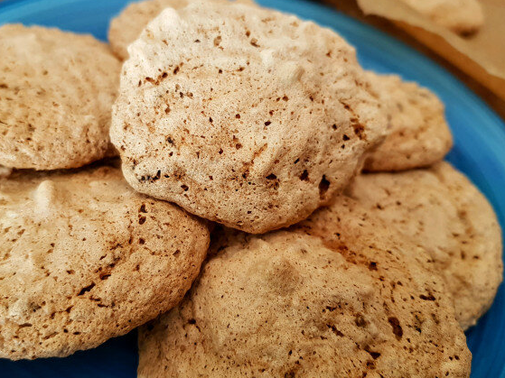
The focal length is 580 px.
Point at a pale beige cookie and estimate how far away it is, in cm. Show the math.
Position in the image: (243, 115)
Endpoints: (118, 96), (384, 132)
Size in the image = √((384 − 118)² + (132 − 96)²) = 268 px
True size ≈ 7.2 cm
Depth = focal length × true size / size in the image = 580 × 7.2 / 268 = 15.6 cm
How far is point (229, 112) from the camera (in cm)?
15.1
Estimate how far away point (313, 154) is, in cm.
15.6
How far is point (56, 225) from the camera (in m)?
0.149
